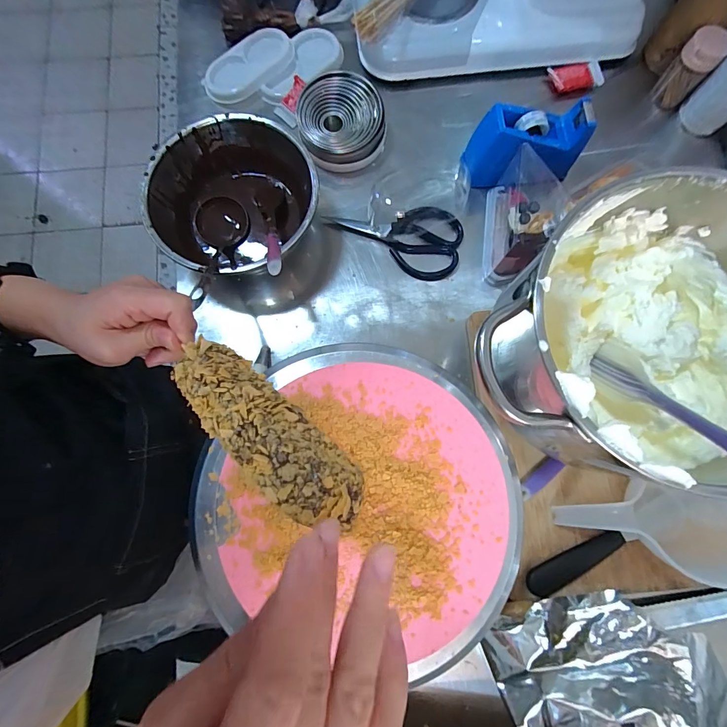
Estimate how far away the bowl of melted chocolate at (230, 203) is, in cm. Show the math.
Opposite edges: (142, 193), (317, 193)
Real span across the line of sight ≈ 22.8 cm
Apparent span = 317 − 142 = 175 px
Focal length ≈ 370 px
Depth = focal length × real span ÷ apparent span = 370 × 22.8 ÷ 175 = 48.2 cm
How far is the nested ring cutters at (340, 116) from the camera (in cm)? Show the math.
Opposite edges: (342, 70), (342, 173)
Real span across the line of sight ≈ 14.3 cm
Apparent span = 173 − 70 = 103 px
Depth = focal length × real span ÷ apparent span = 370 × 14.3 ÷ 103 = 51.4 cm
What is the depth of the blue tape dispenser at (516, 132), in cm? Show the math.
Opposite edges: (465, 147), (590, 139)
Real span across the line of sight ≈ 16.3 cm
Apparent span = √((590 − 465)² + (147 − 139)²) = 125 px
Depth = focal length × real span ÷ apparent span = 370 × 16.3 ÷ 125 = 48.2 cm
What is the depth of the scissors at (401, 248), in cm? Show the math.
Opposite edges: (328, 217), (433, 281)
Real span across the line of sight ≈ 17.2 cm
Apparent span = √((433 − 328)² + (281 − 217)²) = 123 px
Depth = focal length × real span ÷ apparent span = 370 × 17.2 ÷ 123 = 51.7 cm
